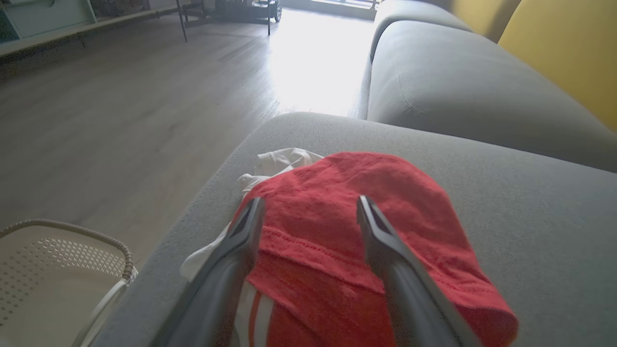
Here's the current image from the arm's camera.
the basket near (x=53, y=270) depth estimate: 50.6 cm
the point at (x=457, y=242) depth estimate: 14.6 cm
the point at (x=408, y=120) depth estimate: 53.5 cm
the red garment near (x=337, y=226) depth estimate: 15.1 cm
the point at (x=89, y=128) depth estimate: 91.7 cm
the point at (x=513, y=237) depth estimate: 22.0 cm
